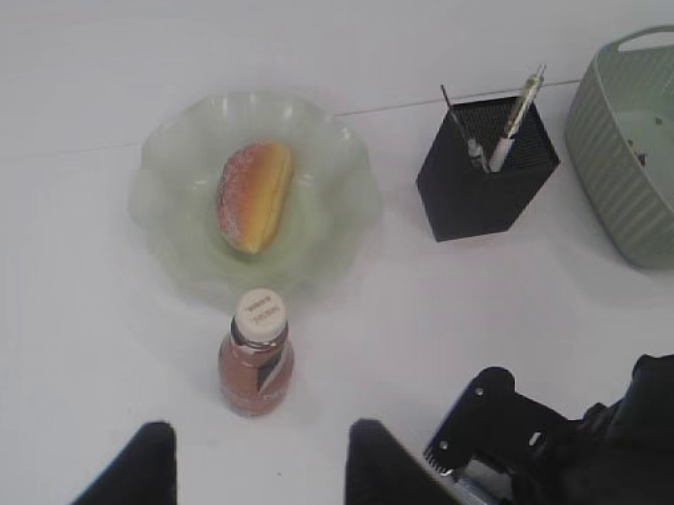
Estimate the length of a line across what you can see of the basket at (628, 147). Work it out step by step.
True span ≈ 20.0 cm
Edges: (620, 39), (620, 252)
Span in pixels = 252 − 39 = 213 px
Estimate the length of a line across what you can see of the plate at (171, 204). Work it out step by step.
True span ≈ 21.4 cm
Edges: (158, 258), (353, 134)
Span in pixels = √((353 − 158)² + (258 − 134)²) = 231 px
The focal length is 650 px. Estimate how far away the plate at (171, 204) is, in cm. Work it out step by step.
Distance = focal length × true span / span in pixels = 650 × 21.4 / 231 = 60.2 cm
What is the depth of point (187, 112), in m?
0.600
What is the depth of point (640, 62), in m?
0.633
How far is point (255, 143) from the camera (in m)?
0.594
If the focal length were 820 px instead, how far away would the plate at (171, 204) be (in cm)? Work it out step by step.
Distance = focal length × true span / span in pixels = 820 × 21.4 / 231 = 76.0 cm
